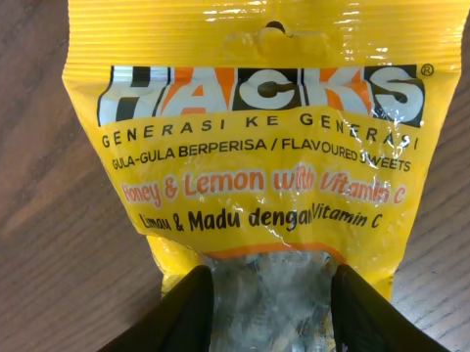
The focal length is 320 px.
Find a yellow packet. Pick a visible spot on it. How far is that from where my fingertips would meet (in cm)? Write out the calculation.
Where the fingertips would meet: at (269, 291), depth ≈ 9.5 cm
Yellow packet: at (260, 106), depth ≈ 8.1 cm
Ahead = object depth − fingertip depth = 8.1 − 9.5 = -1.4 cm
Right of the fingertips ≈ -0.2 cm
Down from the fingertips ≈ -5.2 cm
Straight-line distance = √(ahead² + right² + down²) = √((-1.4)² + (-0.2)² + (-5.2)²) = 5.4 cm
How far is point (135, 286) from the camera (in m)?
0.131
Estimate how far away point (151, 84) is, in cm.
8.7
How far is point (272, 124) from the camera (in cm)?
7.9
